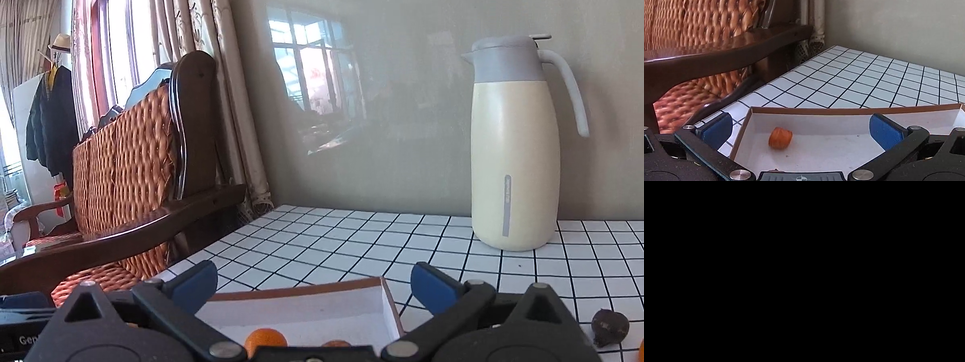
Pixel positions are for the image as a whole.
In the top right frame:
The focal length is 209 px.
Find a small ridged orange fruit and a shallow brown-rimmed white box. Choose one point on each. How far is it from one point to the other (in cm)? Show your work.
Small ridged orange fruit: pixel (780, 138), depth ≈ 25.1 cm
Shallow brown-rimmed white box: pixel (852, 110), depth ≈ 26.8 cm
Gap in the image plane ≈ 10.0 cm
Depth gap = 26.8 - 25.1 = 1.7 cm
Total distance = √(gap in the image plane² + depth gap²) = √(10.0² + 1.7²) = 10.1 cm
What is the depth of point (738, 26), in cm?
59.2
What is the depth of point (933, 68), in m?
0.50
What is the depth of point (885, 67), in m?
0.51
